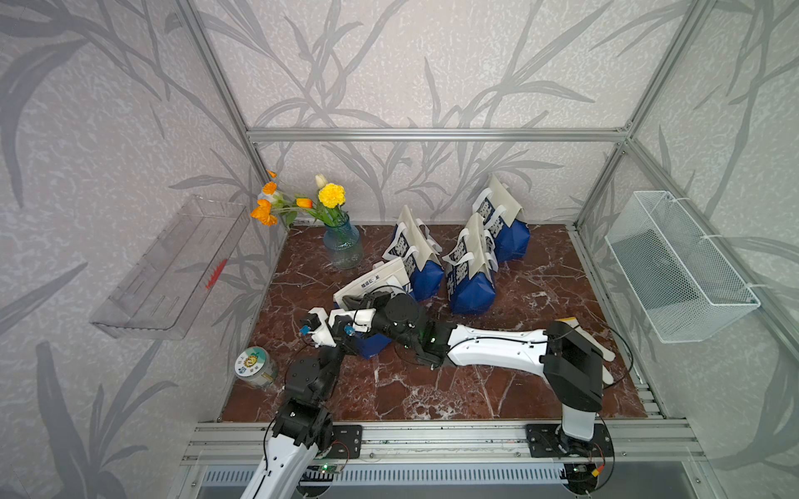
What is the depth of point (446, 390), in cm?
83.1
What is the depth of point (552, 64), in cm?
83.4
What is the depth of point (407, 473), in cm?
71.5
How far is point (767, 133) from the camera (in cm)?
60.2
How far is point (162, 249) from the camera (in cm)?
67.9
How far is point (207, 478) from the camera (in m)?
0.71
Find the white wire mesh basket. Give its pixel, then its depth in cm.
(657, 272), 107.1 cm
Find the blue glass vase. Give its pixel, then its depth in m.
(343, 246), 1.010 m
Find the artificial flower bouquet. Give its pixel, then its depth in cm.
(271, 202), 92.3 cm
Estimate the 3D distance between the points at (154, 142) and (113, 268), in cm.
27.8
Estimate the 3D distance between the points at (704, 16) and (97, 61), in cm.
126.5
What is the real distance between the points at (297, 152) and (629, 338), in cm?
123.6
